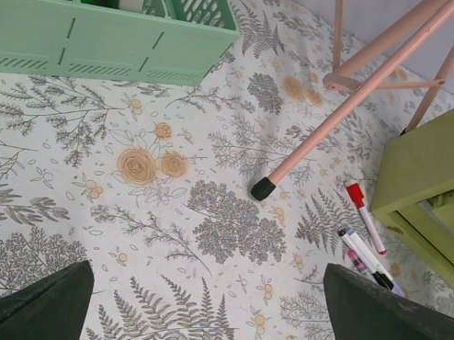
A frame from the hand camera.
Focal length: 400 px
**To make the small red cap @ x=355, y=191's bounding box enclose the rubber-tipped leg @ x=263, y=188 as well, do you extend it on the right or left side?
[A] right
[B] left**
B

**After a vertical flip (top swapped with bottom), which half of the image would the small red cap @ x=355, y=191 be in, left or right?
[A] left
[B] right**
B

